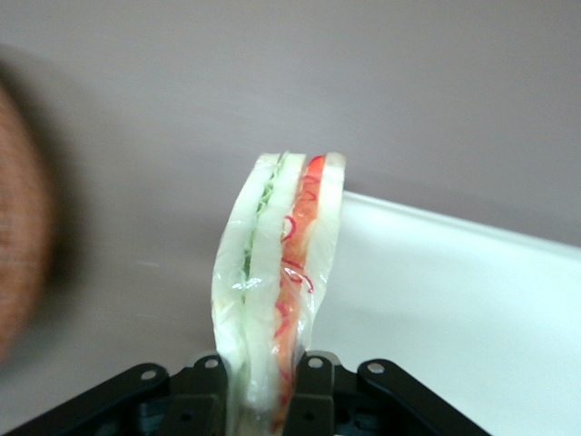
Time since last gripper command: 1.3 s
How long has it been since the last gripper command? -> 1.3 s
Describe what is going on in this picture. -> A black two-fingered gripper at the bottom of the view is at a sandwich in clear plastic wrap, with white bread and green and orange-red fillings. Behind it are a plain grey surface and a flat white object on the right. Part of a rounded brown item shows at the left edge.
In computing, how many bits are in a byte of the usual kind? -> Eight bits
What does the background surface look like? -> Plain, smooth and grey
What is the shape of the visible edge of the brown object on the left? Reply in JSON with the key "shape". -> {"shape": "curved"}
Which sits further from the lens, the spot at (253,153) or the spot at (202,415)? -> The spot at (253,153).
